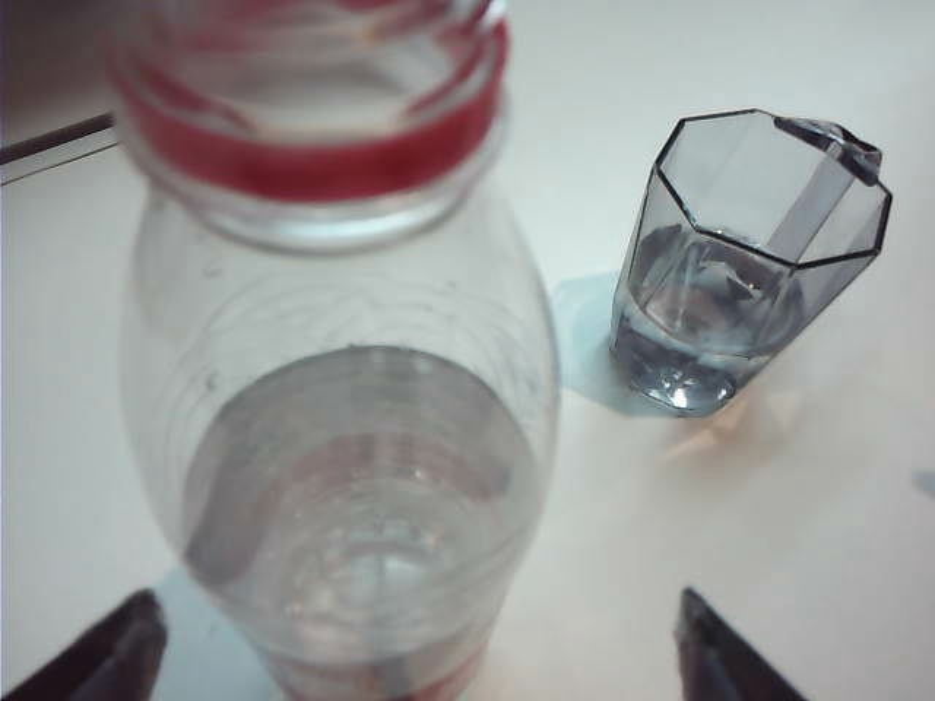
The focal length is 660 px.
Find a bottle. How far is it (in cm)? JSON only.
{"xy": [342, 395], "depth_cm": 27.9}
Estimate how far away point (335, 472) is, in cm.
25.8
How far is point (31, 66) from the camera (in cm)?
39.4
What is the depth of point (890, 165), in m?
0.400
